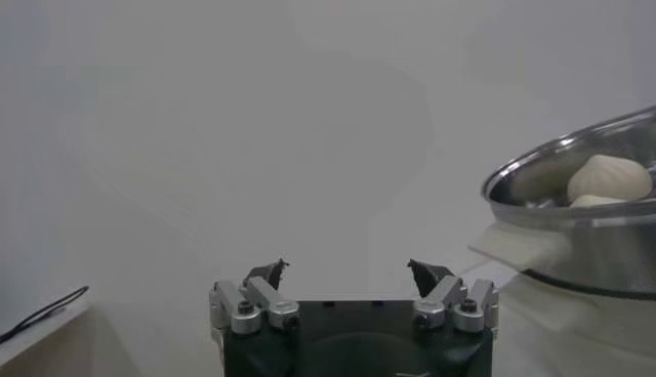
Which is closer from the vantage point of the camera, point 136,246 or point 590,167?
point 590,167

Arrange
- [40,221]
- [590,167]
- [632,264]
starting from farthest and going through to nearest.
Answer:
[40,221] > [590,167] > [632,264]

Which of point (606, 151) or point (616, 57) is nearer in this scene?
point (606, 151)

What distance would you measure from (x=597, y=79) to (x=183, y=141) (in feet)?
2.556

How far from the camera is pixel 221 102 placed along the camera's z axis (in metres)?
0.587

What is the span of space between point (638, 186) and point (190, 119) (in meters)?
0.621

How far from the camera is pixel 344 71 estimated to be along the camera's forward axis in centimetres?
60.1

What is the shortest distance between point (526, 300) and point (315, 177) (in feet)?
1.328

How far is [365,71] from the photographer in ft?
1.981

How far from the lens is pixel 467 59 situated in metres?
0.616

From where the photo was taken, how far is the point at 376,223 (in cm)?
65.0

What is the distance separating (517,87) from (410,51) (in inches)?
8.54

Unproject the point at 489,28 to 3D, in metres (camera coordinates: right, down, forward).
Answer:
(0.291, -0.294, 0.609)

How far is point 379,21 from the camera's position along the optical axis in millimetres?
593

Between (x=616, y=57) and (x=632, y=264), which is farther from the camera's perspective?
(x=616, y=57)

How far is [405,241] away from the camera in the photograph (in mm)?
662

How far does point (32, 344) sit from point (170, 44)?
54.3cm

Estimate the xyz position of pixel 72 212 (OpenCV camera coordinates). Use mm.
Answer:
(-456, 40, 591)

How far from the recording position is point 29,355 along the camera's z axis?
24.36 inches

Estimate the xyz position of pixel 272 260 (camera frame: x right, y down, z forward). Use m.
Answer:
(-0.109, 0.134, 0.640)

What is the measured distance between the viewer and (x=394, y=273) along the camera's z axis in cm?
67.1

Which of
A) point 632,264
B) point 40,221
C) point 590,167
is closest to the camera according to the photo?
point 632,264

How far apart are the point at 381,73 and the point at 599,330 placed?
1.592ft
